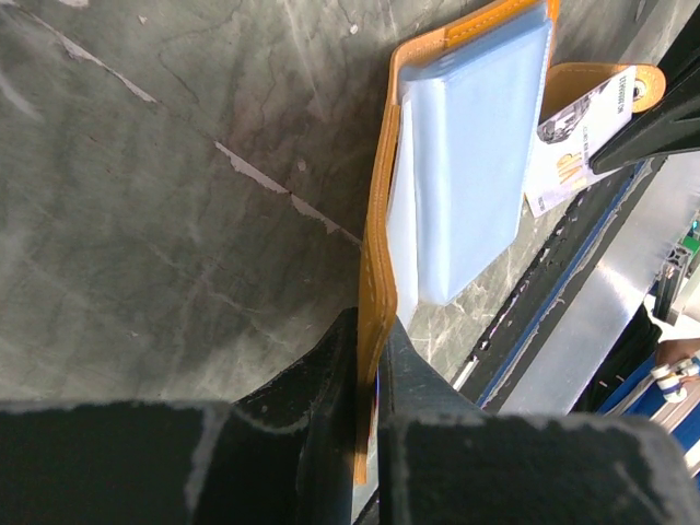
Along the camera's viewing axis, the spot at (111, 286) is 10.8 centimetres out.
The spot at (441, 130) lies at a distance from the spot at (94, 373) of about 10.8 centimetres.
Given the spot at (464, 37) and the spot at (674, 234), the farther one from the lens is the spot at (674, 234).
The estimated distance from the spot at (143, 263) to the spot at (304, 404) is 5.6 centimetres.
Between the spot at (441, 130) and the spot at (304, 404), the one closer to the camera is the spot at (304, 404).
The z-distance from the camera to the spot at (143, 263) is 11.1 centimetres.
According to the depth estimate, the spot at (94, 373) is 11.6 centimetres from the camera.
